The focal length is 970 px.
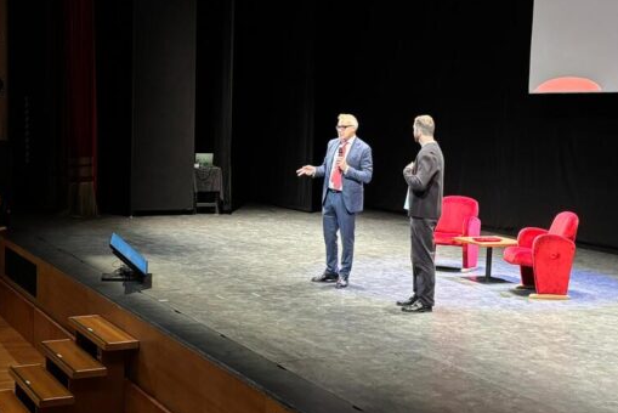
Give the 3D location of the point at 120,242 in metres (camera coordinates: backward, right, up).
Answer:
(-6.66, -1.31, -0.25)

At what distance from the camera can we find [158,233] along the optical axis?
934cm

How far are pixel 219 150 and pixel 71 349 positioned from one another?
560 centimetres

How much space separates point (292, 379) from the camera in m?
4.28

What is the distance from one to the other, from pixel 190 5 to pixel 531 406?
25.3ft

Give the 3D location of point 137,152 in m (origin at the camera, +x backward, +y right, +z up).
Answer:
(-10.71, -1.90, 0.60)

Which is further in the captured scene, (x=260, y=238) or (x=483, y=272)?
(x=260, y=238)

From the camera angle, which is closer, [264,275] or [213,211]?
[264,275]

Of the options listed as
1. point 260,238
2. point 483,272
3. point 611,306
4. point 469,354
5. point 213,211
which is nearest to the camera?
point 469,354

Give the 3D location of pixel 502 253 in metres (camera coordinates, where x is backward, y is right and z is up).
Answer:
(-9.11, 1.81, -0.44)

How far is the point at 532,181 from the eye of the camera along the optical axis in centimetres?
975

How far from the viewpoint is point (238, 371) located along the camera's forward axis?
4.37 metres

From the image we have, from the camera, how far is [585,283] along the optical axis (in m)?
7.31

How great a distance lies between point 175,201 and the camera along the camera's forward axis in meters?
11.0

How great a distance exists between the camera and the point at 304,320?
5.61 m

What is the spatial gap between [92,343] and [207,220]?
15.8 ft

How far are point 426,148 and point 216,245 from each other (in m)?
3.03

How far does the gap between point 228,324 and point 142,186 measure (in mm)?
5680

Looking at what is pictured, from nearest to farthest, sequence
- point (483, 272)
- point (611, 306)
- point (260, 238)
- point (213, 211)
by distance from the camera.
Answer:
point (611, 306)
point (483, 272)
point (260, 238)
point (213, 211)

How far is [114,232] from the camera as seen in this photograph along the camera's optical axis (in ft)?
31.4

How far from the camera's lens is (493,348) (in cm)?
518

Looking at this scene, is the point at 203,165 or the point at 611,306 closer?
the point at 611,306

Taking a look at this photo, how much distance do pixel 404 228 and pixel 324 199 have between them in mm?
3538
